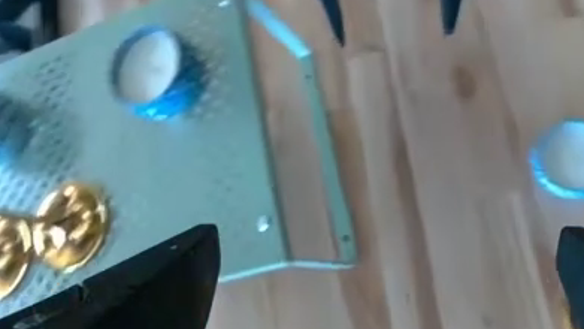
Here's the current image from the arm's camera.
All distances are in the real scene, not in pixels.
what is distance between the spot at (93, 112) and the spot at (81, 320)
36.3 centimetres
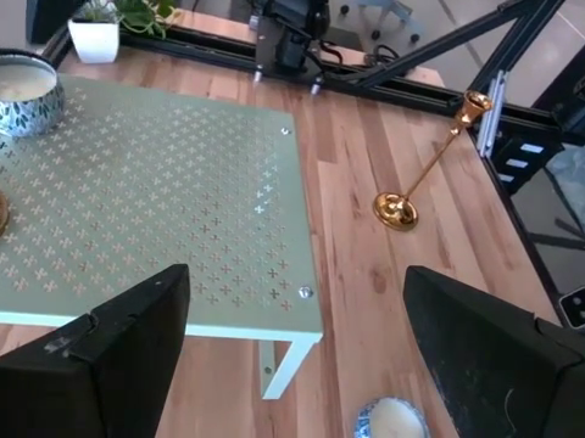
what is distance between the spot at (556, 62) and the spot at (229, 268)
309.9 centimetres
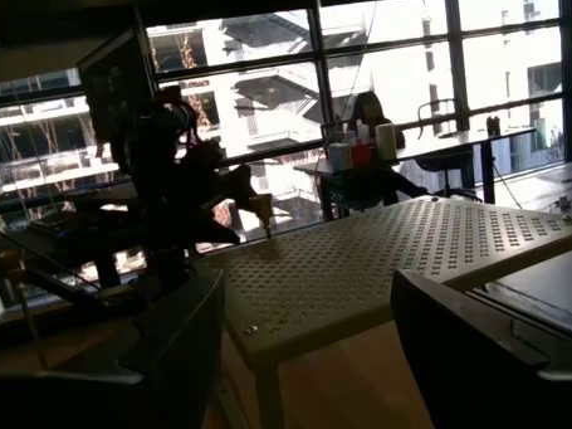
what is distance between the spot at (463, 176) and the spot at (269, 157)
165.6 centimetres
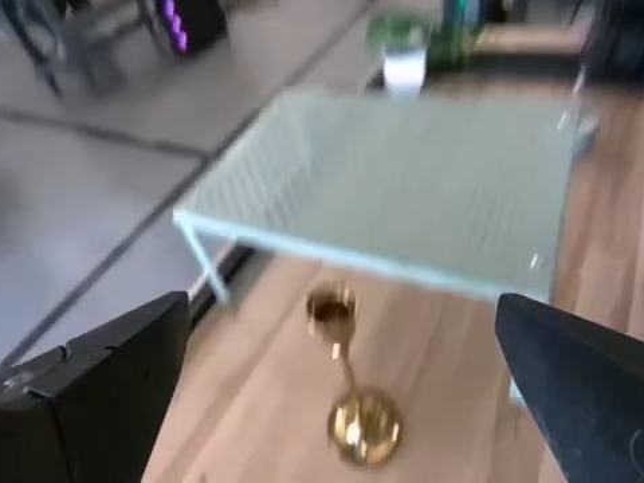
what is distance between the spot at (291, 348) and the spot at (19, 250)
213.3 centimetres
